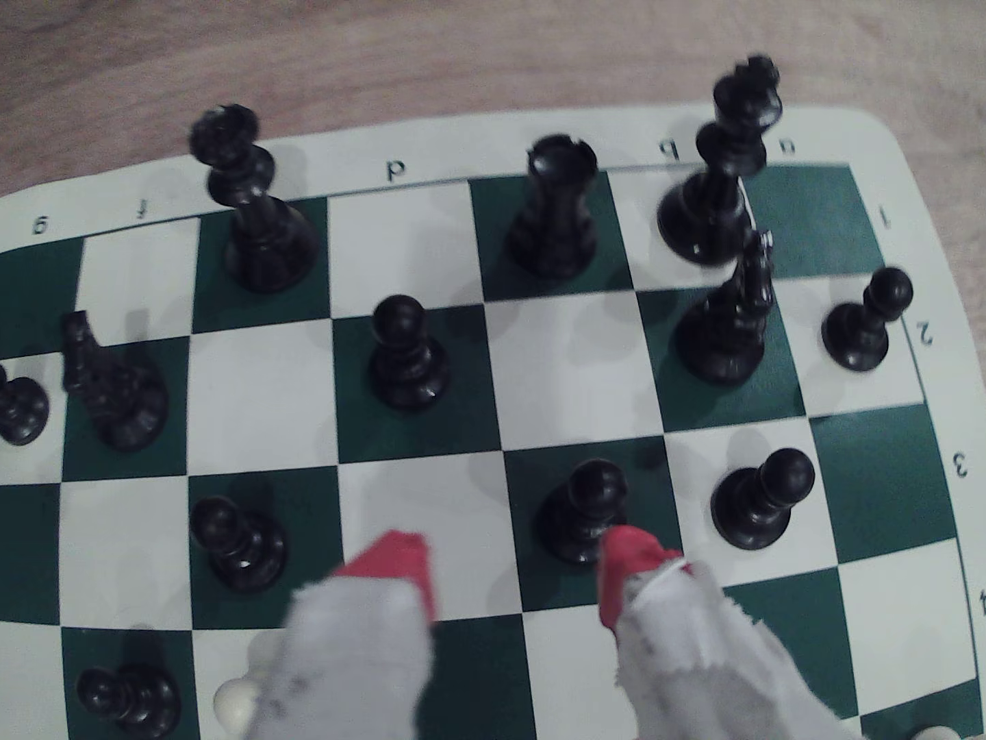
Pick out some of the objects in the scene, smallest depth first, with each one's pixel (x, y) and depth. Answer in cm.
1. black chess pawn: [246, 549], 16.4 cm
2. black chess pawn: [571, 523], 17.2 cm
3. black chess pawn: [125, 401], 17.2 cm
4. black chess pawn: [750, 508], 17.6 cm
5. black chess pawn: [409, 368], 18.5 cm
6. black chess pawn: [720, 339], 18.9 cm
7. black chess pawn: [554, 236], 19.4 cm
8. black chess pawn: [271, 247], 19.5 cm
9. black chess pawn: [856, 336], 19.6 cm
10. black chess pawn: [705, 219], 20.0 cm

